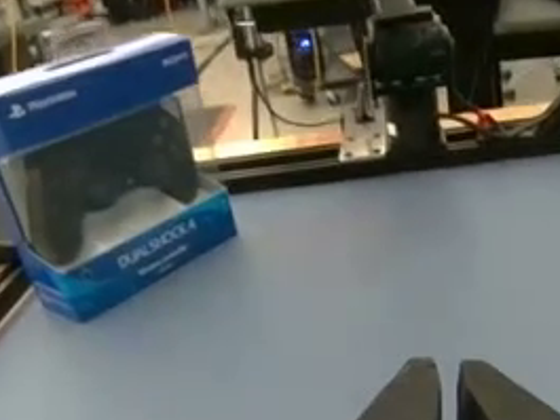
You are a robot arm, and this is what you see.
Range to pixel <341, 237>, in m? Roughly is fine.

Maybe 0.67 m.

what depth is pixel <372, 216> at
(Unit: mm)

I'd say 691 mm.

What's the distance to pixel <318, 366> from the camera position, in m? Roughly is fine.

It's roughly 0.50 m from the lens.

